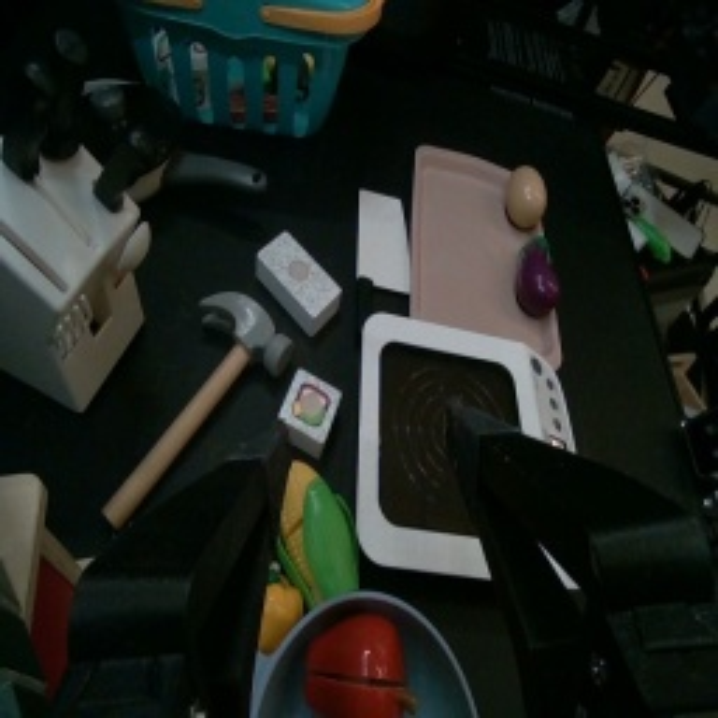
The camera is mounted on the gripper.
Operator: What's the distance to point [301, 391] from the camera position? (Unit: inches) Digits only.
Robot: 12.9
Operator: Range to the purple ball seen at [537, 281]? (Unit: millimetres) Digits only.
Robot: 424
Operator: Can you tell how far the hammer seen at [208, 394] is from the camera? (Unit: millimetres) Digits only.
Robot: 316
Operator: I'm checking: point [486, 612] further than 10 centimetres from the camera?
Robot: yes
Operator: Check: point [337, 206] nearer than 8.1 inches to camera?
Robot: no
